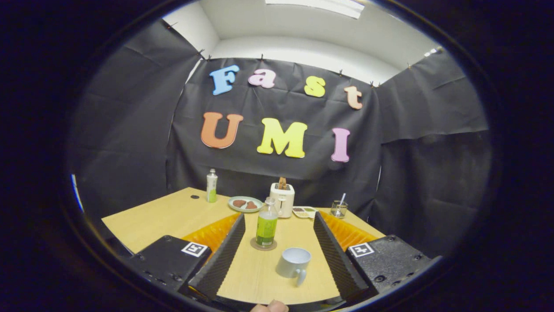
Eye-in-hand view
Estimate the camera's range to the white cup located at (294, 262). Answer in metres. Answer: It's roughly 0.226 meters from the lens.
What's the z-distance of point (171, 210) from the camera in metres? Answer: 0.453 meters.
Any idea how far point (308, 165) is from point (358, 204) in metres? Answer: My estimate is 0.614 meters.
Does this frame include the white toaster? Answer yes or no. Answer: Yes
